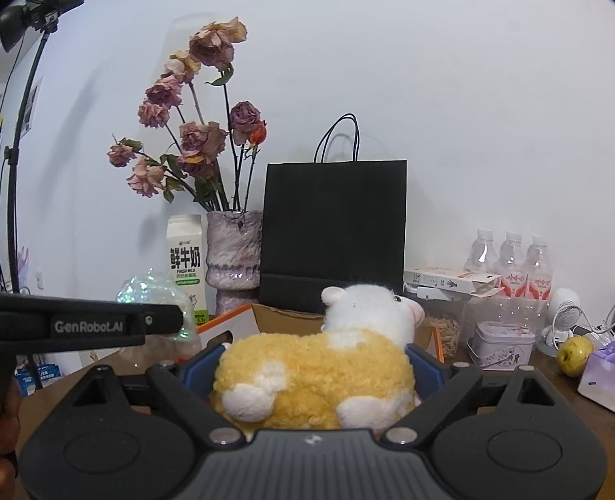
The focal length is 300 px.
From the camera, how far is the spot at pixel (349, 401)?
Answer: 10 centimetres
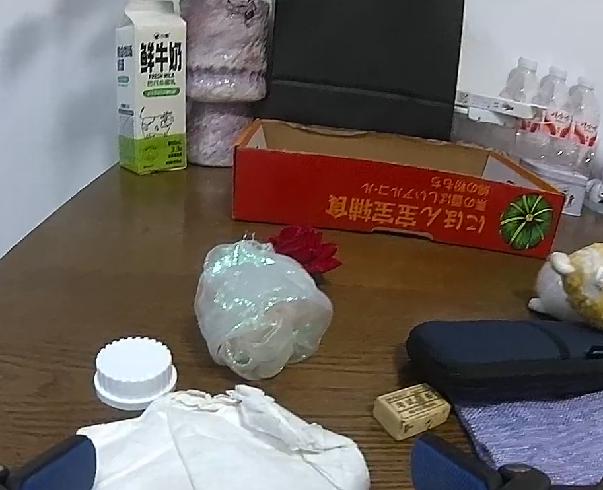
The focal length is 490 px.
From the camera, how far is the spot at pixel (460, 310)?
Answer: 34 centimetres
